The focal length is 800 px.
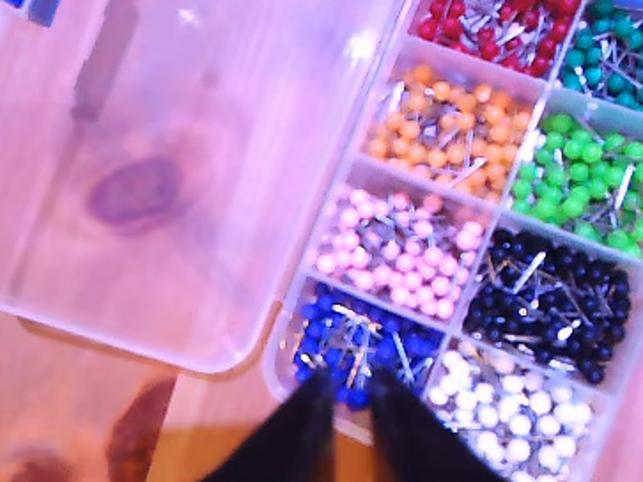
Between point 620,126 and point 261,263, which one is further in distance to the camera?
point 261,263

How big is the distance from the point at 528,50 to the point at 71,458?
0.434 feet

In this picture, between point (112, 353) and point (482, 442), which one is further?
point (112, 353)

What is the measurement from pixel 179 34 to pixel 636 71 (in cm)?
9.9

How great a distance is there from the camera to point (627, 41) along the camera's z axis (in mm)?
158

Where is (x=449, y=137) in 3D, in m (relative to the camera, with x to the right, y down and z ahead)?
(0.026, -0.021, 0.161)

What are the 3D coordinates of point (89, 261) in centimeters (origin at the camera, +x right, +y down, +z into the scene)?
(-5.3, 0.5, 18.4)

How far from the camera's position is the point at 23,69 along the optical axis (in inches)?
7.46

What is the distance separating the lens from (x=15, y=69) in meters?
0.19

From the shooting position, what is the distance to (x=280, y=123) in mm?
178

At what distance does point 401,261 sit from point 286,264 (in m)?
0.03

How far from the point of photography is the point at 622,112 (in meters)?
0.15

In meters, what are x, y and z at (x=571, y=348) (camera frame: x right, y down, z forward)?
(0.048, 0.021, 0.155)

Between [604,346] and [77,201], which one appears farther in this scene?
[77,201]

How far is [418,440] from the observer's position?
0.339ft

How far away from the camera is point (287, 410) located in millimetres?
114

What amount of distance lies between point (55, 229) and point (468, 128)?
0.10 m

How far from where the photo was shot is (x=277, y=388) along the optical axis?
16.1 centimetres

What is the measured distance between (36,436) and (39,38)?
92 mm

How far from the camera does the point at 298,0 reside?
17.9cm

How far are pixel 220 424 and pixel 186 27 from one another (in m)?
0.09
